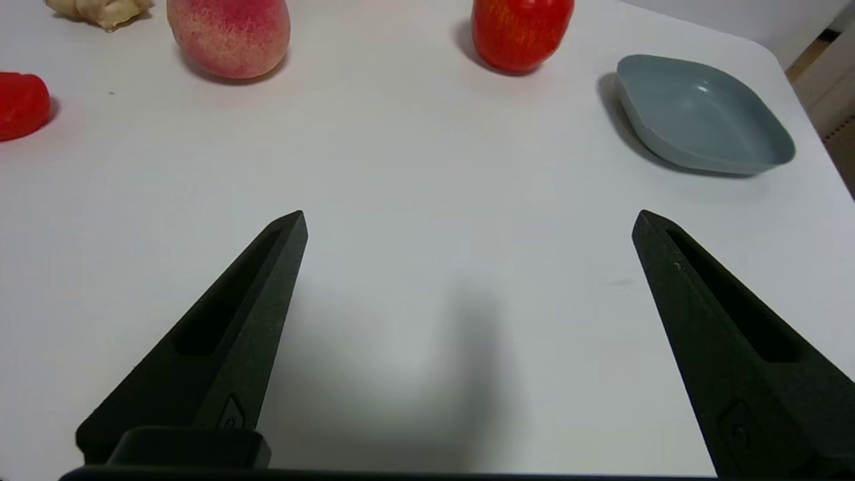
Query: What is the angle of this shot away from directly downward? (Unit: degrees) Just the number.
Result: 37
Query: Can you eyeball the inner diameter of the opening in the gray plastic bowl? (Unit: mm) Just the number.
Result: 131
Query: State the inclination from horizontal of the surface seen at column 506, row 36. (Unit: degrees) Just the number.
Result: 87
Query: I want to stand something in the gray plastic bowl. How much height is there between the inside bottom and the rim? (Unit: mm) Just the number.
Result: 21
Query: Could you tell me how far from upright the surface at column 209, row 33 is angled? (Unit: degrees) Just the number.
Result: 12
